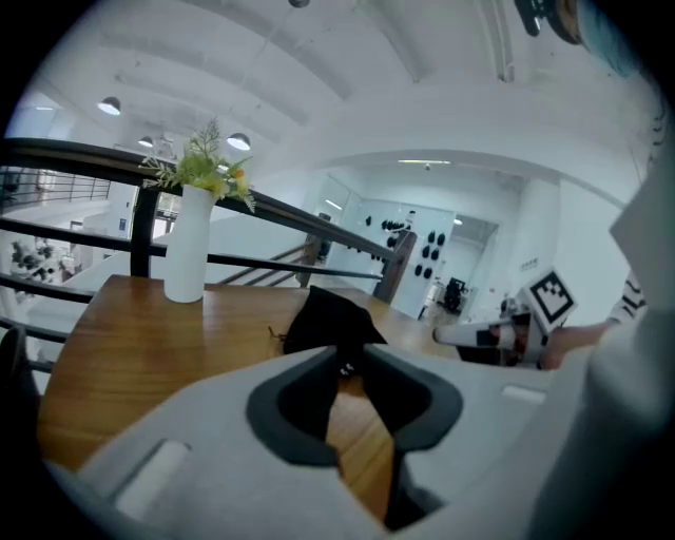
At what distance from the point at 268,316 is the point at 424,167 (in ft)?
13.213

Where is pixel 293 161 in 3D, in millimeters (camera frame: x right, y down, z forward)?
(-1156, -2420, 3133)

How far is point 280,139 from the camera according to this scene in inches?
136.45

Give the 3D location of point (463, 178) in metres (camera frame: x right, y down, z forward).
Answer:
(2.527, -1.906, 2.654)

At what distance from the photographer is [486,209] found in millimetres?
2512

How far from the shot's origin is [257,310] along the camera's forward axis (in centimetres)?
36.9

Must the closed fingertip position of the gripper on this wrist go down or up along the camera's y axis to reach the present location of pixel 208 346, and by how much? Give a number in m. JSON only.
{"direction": "down", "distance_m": 0.078}

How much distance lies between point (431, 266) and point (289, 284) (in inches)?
116.78

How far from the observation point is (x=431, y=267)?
330.0 cm

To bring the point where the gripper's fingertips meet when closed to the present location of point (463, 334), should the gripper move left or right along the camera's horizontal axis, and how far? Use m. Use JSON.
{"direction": "right", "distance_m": 0.147}

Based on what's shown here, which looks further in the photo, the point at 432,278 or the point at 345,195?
the point at 345,195

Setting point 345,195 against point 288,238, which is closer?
point 288,238

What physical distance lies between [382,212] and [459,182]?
1983 mm

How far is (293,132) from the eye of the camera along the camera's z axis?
3.257 meters

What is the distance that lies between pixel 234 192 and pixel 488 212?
3.999 metres

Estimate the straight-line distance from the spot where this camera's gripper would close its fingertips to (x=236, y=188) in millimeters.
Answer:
377

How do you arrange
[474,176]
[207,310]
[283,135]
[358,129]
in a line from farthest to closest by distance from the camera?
1. [283,135]
2. [474,176]
3. [358,129]
4. [207,310]

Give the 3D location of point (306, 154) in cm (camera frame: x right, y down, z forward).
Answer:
(-79.8, -237.7, 286.2)

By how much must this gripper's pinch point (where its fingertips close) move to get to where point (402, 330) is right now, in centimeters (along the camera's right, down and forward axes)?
(20.6, 18.0, 44.0)

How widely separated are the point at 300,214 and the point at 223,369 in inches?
21.15

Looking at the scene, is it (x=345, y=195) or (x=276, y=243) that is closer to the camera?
(x=276, y=243)

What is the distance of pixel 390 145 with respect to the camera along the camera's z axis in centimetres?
164.2

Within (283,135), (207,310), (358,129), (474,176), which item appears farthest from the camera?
(283,135)

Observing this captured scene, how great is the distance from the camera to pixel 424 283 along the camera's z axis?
3.341 m

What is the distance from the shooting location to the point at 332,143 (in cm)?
236.0

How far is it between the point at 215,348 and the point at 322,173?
380.0 centimetres

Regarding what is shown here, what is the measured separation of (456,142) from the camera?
1137 mm
